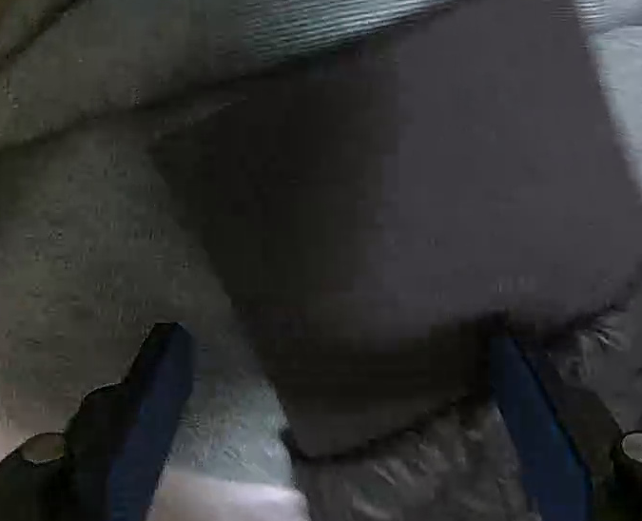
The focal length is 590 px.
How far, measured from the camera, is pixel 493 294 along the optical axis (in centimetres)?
12.2

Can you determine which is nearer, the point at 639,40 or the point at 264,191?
the point at 264,191

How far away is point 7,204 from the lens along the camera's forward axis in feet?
0.34

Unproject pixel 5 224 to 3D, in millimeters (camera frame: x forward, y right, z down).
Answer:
(104, -63, -5)

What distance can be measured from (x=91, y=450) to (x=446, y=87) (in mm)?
90

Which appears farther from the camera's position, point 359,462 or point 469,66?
point 359,462

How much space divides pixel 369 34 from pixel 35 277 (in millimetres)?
81

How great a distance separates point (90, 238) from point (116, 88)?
30 mm

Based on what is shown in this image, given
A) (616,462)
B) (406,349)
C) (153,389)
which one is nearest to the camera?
(616,462)

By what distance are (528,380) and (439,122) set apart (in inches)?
2.03

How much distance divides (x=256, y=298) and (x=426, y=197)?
0.04 metres

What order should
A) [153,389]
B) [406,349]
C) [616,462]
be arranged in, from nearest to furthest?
[616,462] < [153,389] < [406,349]

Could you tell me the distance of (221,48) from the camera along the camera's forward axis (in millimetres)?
98

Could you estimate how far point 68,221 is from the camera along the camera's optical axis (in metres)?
0.11

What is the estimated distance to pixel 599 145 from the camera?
0.12 metres

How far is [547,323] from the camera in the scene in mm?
128

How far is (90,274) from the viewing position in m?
0.11

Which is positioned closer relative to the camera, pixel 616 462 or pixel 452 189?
pixel 616 462

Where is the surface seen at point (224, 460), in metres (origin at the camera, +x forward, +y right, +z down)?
(0.133, -0.023, 0.048)

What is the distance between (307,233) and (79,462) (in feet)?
0.19

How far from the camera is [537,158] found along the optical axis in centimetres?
11.8

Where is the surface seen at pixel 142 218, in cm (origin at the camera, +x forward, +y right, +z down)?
(10.9, -3.4, -0.8)

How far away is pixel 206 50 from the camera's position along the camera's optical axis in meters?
0.10
